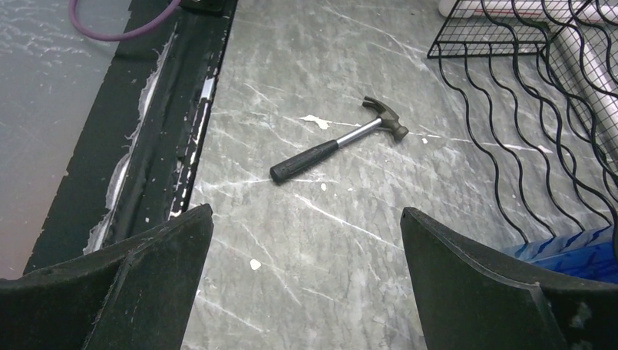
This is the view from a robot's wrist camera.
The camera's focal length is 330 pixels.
Operator: Compute the norm of the vector from the surface at (304, 293) to the surface at (231, 157). (Unit: cm)
Robot: About 15.9 centimetres.
Operator: How far apart, point to point, are the surface at (381, 43) and the surface at (305, 345), in cm?
Robot: ~38.9 centimetres
Operator: How far into the scene is the surface at (381, 43), counting from the camera, in cm?
Robot: The surface at (381, 43) sits about 46.2 centimetres away.
Operator: What's the camera's distance to the surface at (304, 293), in cm?
Robot: It's 31.0 centimetres away.
Operator: camera to the surface at (231, 157) distance pls
(Unit: cm)
Robot: Maybe 35.9 centimetres.
Operator: Need depth of the surface at (365, 78) from the camera. (Unit: cm)
Robot: Close to 43.1 centimetres.
